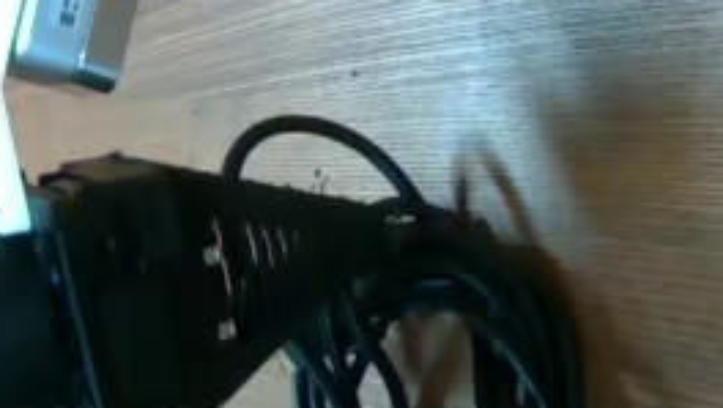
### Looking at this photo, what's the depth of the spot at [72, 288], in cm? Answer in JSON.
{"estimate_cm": 20.7}

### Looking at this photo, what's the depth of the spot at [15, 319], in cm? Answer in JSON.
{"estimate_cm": 21.2}

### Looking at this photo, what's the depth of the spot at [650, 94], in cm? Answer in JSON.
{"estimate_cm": 23.8}

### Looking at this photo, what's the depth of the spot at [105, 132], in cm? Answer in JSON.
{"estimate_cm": 49.1}

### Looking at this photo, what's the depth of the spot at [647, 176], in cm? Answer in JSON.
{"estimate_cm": 23.7}

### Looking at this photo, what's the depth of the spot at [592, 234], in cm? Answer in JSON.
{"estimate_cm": 25.1}

